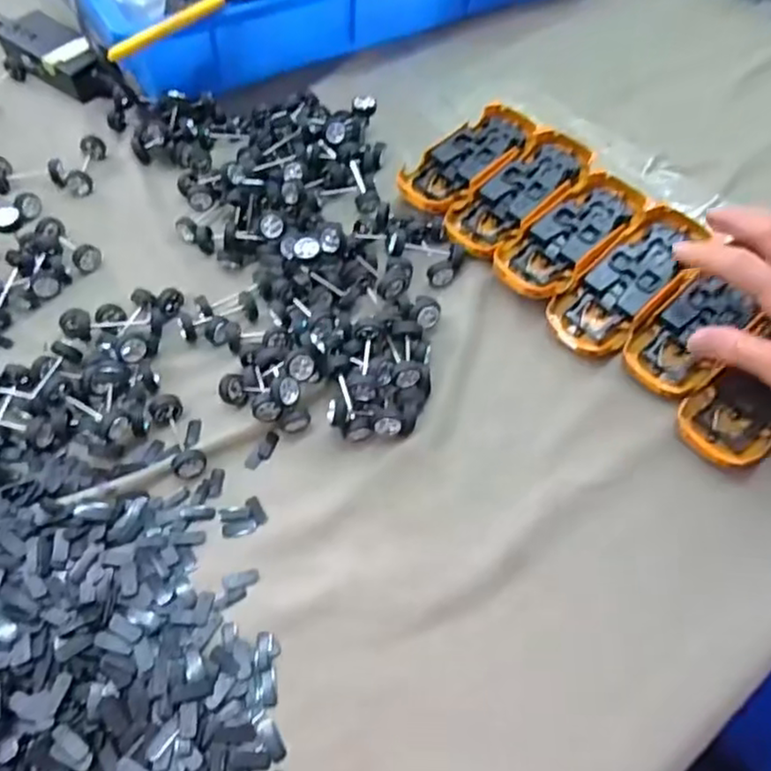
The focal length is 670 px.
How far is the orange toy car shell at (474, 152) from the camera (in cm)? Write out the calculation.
Opposite edges: (409, 205), (521, 113)
Real span ≈ 11.8 cm
Span in pixels = √((521 − 409)² + (205 − 113)²) = 145 px
Depth = focal length × real span / span in pixels = 670 × 11.8 / 145 = 54.5 cm
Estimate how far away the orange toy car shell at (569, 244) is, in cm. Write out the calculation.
Opposite edges: (510, 289), (622, 181)
Real span ≈ 11.7 cm
Span in pixels = √((622 − 510)² + (289 − 181)²) = 156 px
Depth = focal length × real span / span in pixels = 670 × 11.7 / 156 = 50.2 cm
